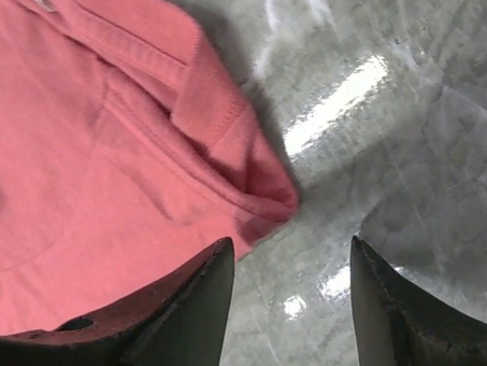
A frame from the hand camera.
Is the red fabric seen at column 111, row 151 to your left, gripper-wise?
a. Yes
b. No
a
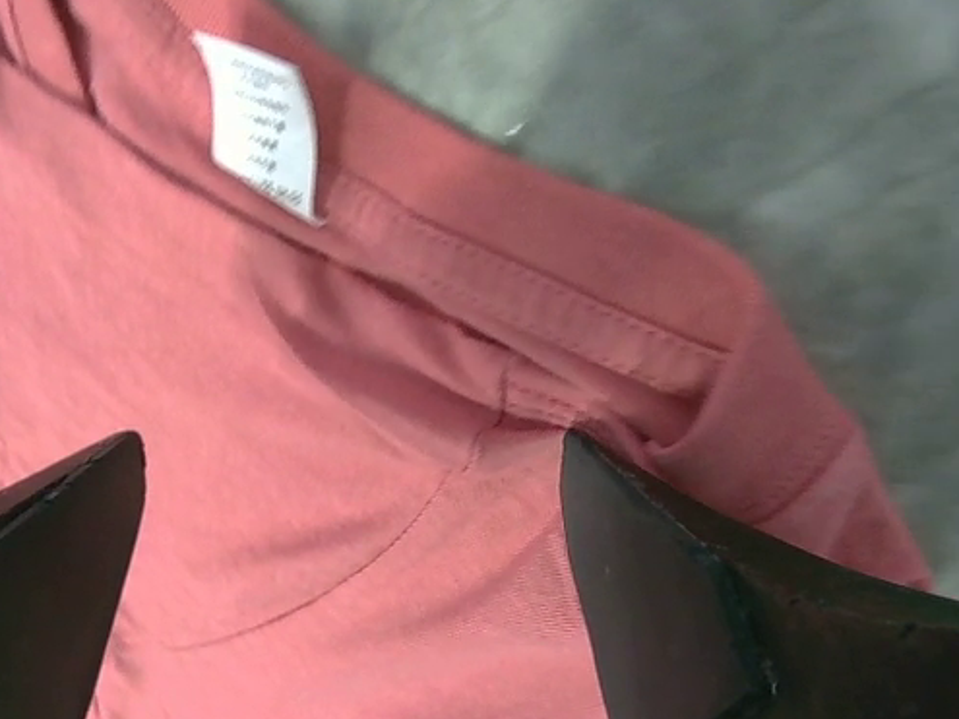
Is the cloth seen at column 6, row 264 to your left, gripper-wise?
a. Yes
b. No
a
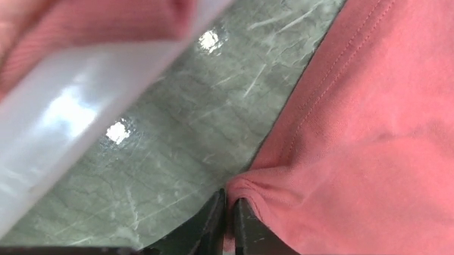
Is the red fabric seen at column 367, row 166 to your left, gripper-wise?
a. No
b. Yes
a
